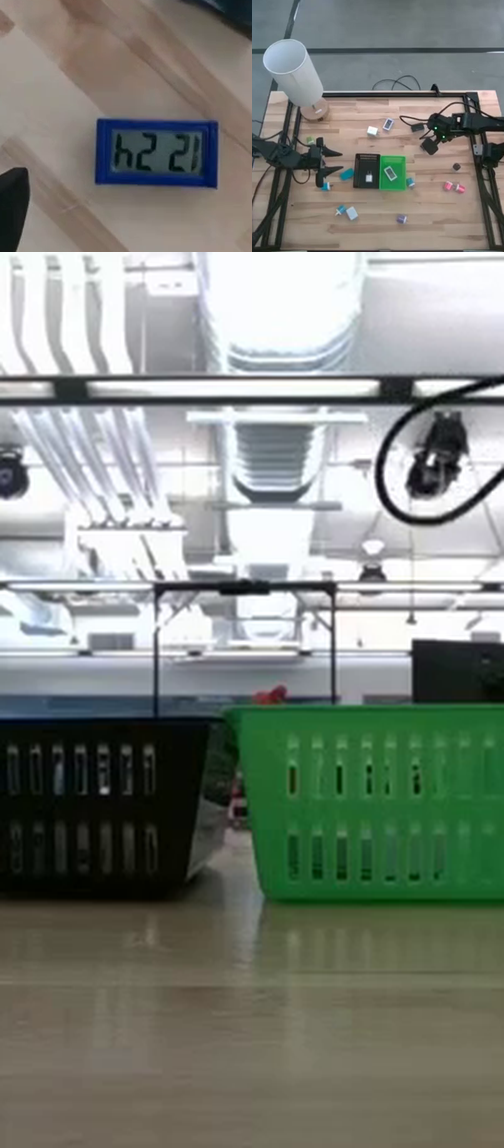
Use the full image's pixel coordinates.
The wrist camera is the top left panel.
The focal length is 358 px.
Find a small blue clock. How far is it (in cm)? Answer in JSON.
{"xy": [157, 153], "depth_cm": 18.1}
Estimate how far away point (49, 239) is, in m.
0.20
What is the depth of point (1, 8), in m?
0.20
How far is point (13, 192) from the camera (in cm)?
9.3
